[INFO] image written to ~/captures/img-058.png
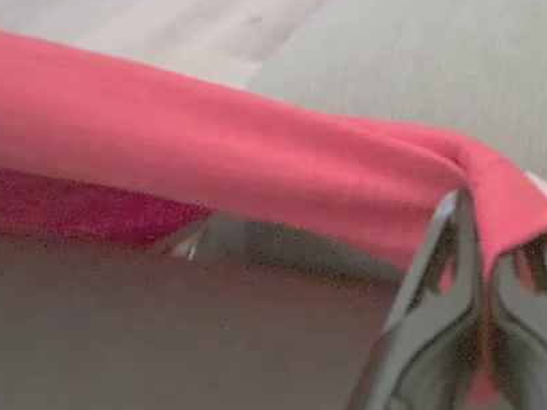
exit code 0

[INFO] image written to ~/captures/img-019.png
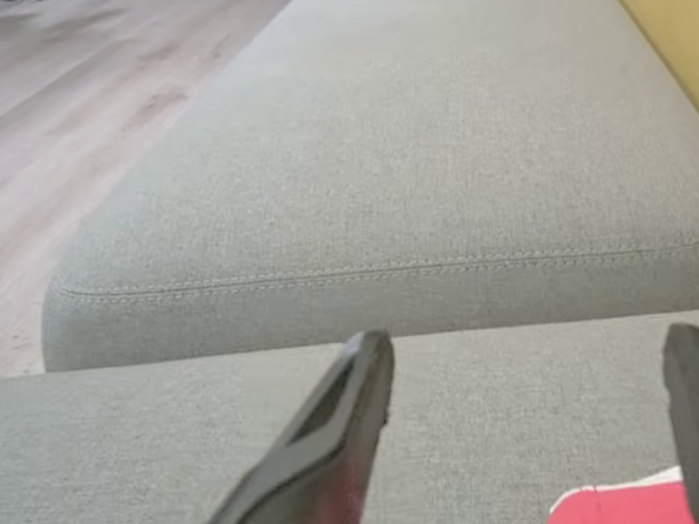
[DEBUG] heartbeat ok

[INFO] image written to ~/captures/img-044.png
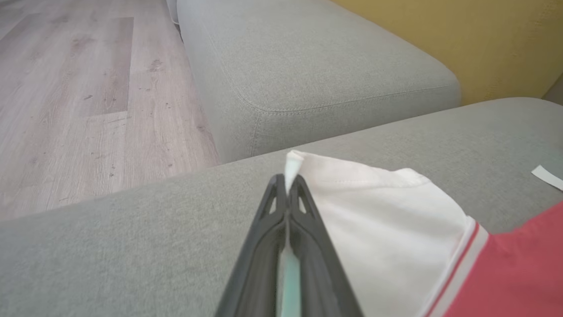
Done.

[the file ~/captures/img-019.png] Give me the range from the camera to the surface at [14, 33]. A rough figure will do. 3.00 m
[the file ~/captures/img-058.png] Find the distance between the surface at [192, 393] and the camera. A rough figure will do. 0.26 m
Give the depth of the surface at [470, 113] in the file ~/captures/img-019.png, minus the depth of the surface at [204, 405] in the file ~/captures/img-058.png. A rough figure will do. 0.33 m
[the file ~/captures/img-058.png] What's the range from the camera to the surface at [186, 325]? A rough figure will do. 0.29 m
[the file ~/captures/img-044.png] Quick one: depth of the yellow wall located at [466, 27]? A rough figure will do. 0.58 m
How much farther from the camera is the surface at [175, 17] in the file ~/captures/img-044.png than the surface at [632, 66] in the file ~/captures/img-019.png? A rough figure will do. 0.64 m
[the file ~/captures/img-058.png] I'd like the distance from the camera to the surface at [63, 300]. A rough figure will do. 0.31 m
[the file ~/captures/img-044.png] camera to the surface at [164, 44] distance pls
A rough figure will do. 1.37 m
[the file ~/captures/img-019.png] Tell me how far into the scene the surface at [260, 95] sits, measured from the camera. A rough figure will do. 0.72 m
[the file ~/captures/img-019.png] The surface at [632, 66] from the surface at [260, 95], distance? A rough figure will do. 0.38 m
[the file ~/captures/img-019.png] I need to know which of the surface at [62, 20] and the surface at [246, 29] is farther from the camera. the surface at [62, 20]
